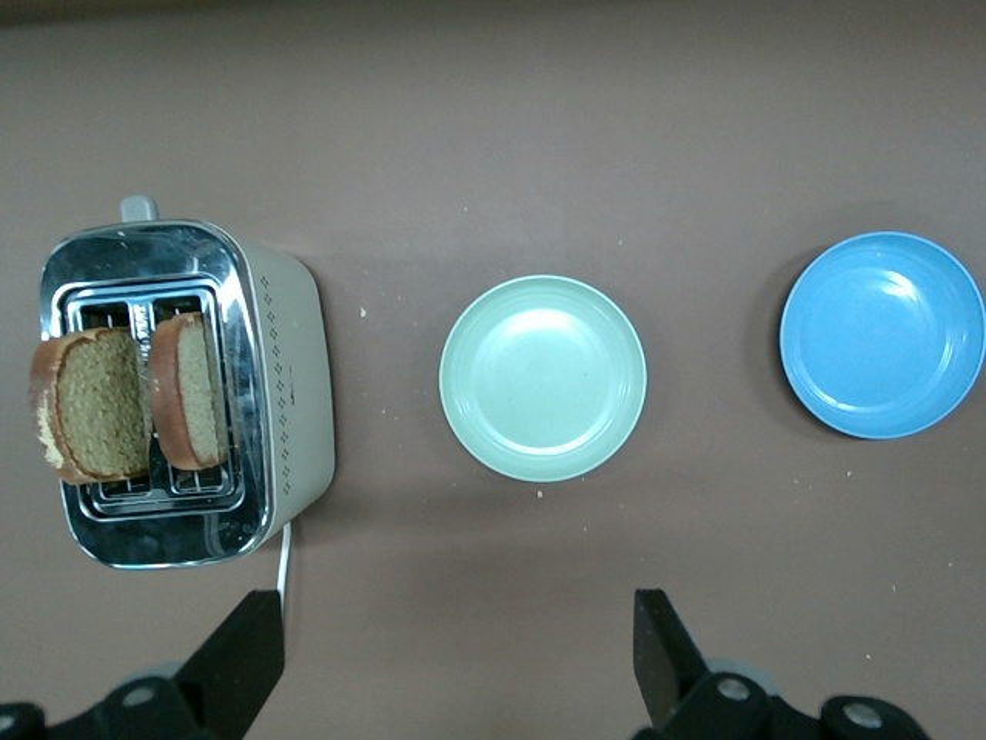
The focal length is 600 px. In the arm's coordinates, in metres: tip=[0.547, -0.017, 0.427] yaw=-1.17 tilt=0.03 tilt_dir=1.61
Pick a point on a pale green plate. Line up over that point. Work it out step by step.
Pale green plate: pixel (543, 373)
Going straight down, the gripper lands at: (501, 405)
Error right in the image ≈ 0.042 m
Error up in the image ≈ 0.030 m
Image right, in the arm's axes = (cos(yaw), sin(yaw)) = (cos(-1.17), sin(-1.17)) = (0.390, -0.921)
Image up, in the arm's axes = (-sin(yaw), cos(yaw)) = (0.921, 0.390)
Move = error right · image right + error up · image up = 0.042 · (0.390, -0.921) + 0.030 · (0.921, 0.390) = (0.044, -0.027) m
New position = tip + move = (0.547, -0.017) + (0.044, -0.027) = (0.591, -0.044) m
Distance to move = √(0.044² + (-0.027)²) = 0.052 m
Lined up already (within 0.02 m)? 0.052 ≥ 0.02, so no
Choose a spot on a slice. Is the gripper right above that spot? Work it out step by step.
Slice: pixel (87, 393)
Going straight down, the gripper lands at: (501, 405)
Error right in the image ≈ -0.269 m
Error up in the image ≈ 0.039 m
Image right, in the arm's axes = (cos(yaw), sin(yaw)) = (cos(-1.17), sin(-1.17)) = (0.390, -0.921)
Image up, in the arm's axes = (-sin(yaw), cos(yaw)) = (0.921, 0.390)
Move = error right · image right + error up · image up = -0.269 · (0.390, -0.921) + 0.039 · (0.921, 0.390) = (-0.069, 0.263) m
New position = tip + move = (0.547, -0.017) + (-0.069, 0.263) = (0.478, 0.246) m
Distance to move = √((-0.069)² + 0.263²) = 0.272 m
Lined up (within 0.02 m)? 0.272 ≥ 0.02, so no
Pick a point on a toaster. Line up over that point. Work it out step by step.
Toaster: pixel (131, 273)
Going straight down, the gripper lands at: (501, 405)
Error right in the image ≈ -0.250 m
Error up in the image ≈ 0.120 m
Image right, in the arm's axes = (cos(yaw), sin(yaw)) = (cos(-1.17), sin(-1.17)) = (0.390, -0.921)
Image up, in the arm's axes = (-sin(yaw), cos(yaw)) = (0.921, 0.390)
Move = error right · image right + error up · image up = -0.250 · (0.390, -0.921) + 0.120 · (0.921, 0.390) = (0.013, 0.277) m
New position = tip + move = (0.547, -0.017) + (0.013, 0.277) = (0.560, 0.260) m
Distance to move = √(0.013² + 0.277²) = 0.277 m
Lined up already (within 0.02 m)? 0.277 ≥ 0.02, so no
